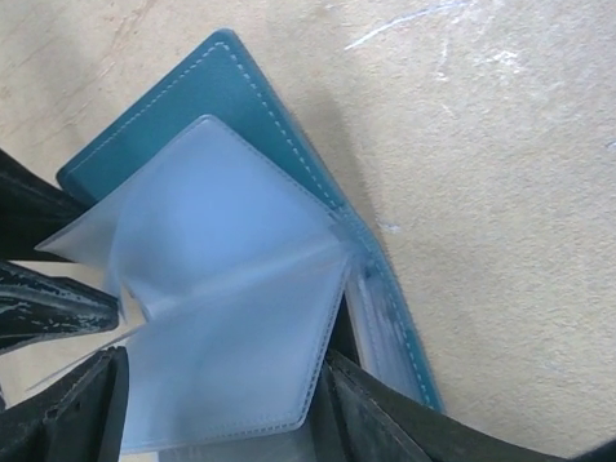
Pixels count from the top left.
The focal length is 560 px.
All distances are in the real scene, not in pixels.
Find the distance between the spot at <180, 404> and the spot at <456, 430>. A rough figure will do.
7 cm
Can you tell how far the spot at <437, 460> is from the camera? A rough figure will do.
7 cm
How far is the spot at <513, 89> from me, looking through this camera? A rough figure will do.
15 cm
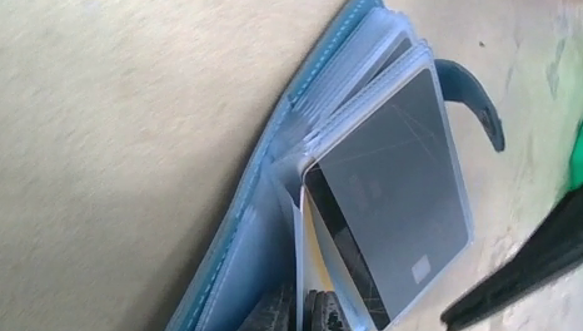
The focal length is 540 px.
Find the distance between the spot at <350, 63> and the spot at <218, 119>. A rough figure will do.
5 cm
Can you tell how far the spot at <483, 23> is from the camera? A rough figure will do.
27 cm
How far is the spot at <327, 208> from me, looking through this camera? A rough figure will do.
16 cm
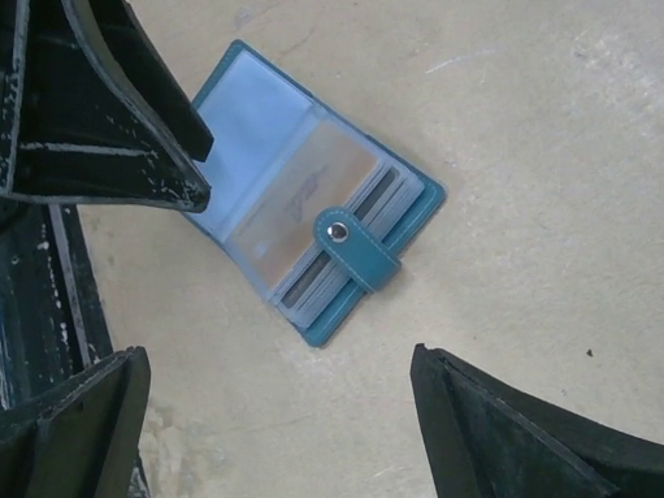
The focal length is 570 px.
Find the distance between the spot at <374, 163> and the spot at <568, 421>. A rough figure will do.
20 cm
Can you tell how far the spot at <568, 421> is from the camera? A rough figure will do.
9 cm
How far is the spot at <597, 66> from me, looking through this camera? A rough figure will do.
27 cm
